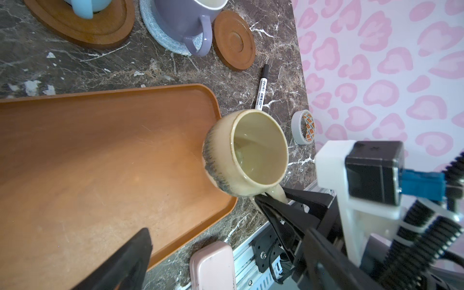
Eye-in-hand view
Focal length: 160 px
The lavender mug at 184,18 lies roughly 9.4 in from the fingertips.
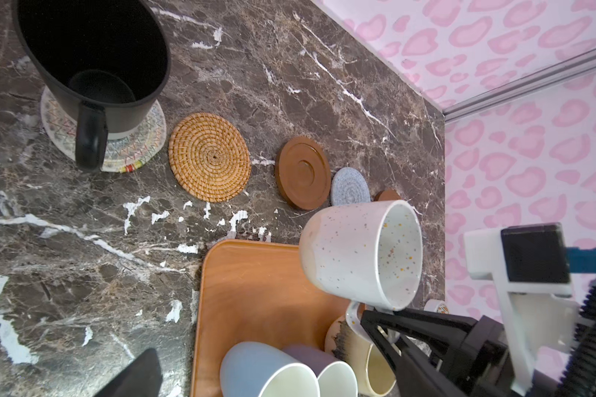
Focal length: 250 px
The tan rattan coaster at 208,151 lies roughly 10.5 in from the fingertips.
